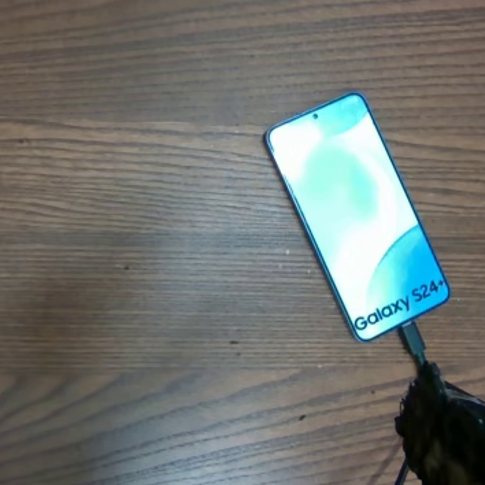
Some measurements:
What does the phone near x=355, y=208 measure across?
7 cm wide.

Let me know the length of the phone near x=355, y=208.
It measures roughly 16 cm.

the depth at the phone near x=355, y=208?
30 cm, roughly.

